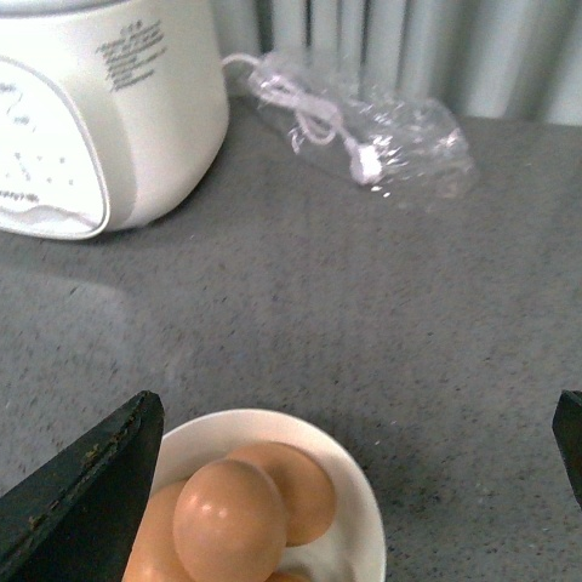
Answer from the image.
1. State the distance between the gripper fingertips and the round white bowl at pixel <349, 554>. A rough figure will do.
14 centimeters.
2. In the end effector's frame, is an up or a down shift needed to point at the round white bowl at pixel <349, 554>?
Down.
